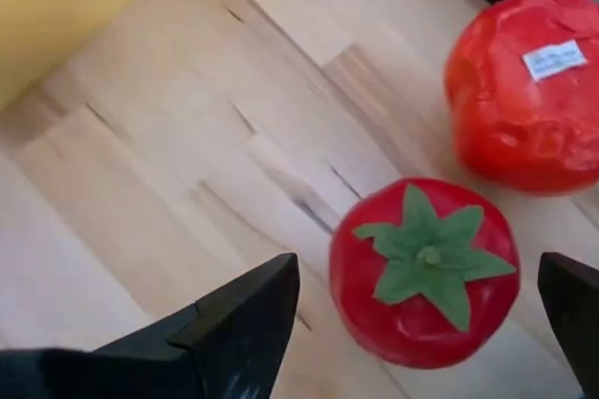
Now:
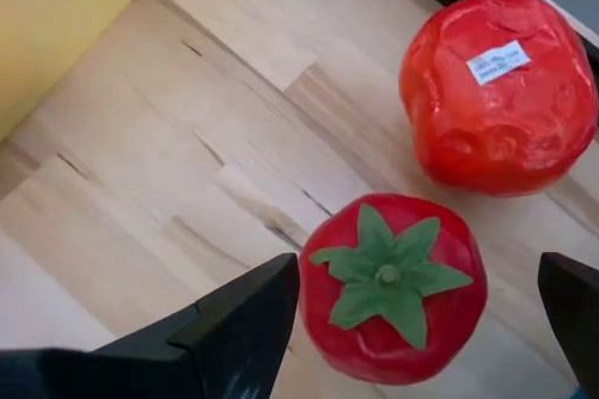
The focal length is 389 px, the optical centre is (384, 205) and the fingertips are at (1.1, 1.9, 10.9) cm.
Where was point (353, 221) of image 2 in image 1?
[398, 200]
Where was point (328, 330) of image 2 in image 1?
[363, 306]
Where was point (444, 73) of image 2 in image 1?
[497, 65]
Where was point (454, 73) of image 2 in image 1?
[508, 66]
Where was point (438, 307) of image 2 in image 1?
[477, 293]
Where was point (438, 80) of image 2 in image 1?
[490, 71]
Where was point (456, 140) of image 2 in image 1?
[502, 132]
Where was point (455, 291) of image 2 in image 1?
[495, 279]
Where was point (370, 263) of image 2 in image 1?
[413, 243]
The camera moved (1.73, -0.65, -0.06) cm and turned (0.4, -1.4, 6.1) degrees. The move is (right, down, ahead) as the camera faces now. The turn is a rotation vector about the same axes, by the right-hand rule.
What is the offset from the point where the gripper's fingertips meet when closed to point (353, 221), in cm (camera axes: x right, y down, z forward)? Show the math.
Match in image 1: (398, 200)
Lens distortion: small
With the camera's turn undone = (398, 200) rotated by (-0.4, 1.4, -6.1) degrees = (407, 201)
Shift in x = 407 - 353 = 54 px
Pixels from centre = 407 - 384 = 23 px
Depth = (focal length · move right - pixels from centre · move ahead) / shift = (389 · 1.73 - 23 · (-0.06)) / 54 = (672.97 - (-1.38)) / 54 = 674.35 / 54 = 12.5 cm
Right of the camera = (x - centre x) · depth / focal length = (353 - 384) · 12.5 / 389 = -1.0 cm
Down from the camera = (y - centre y) · depth / focal length = (221 - 205) · 12.5 / 389 = 0.5 cm
From the fingertips = (right, down, depth) - fingertips = (-1.0, 0.5, 12.5) - (1.1, 1.9, 10.9) = (-2.1, -1.4, 1.6) cm
Between the fingers? no
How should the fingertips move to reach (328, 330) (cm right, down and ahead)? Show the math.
Match in image 1: (363, 306)
Lens distortion: small
With the camera's turn undone = (363, 306) rotated by (-0.4, 1.4, -6.1) degrees = (383, 310)
Shift in x = 383 - 328 = 55 px
Pixels from centre = 383 - 384 = -1 px
Depth = (focal length · move right - pixels from centre · move ahead) / shift = (389 · 1.73 - (-1) · (-0.06)) / 55 = (672.97 - 0.06) / 55 = 672.91 / 55 = 12.2 cm
Right of the camera = (x - centre x) · depth / focal length = (328 - 384) · 12.2 / 389 = -1.8 cm
Down from the camera = (y - centre y) · depth / focal length = (330 - 205) · 12.2 / 389 = 3.9 cm
From the fingertips = (right, down, depth) - fingertips = (-1.8, 3.9, 12.2) - (1.1, 1.9, 10.9) = (-2.9, 2.0, 1.3) cm
Between the fingers? no
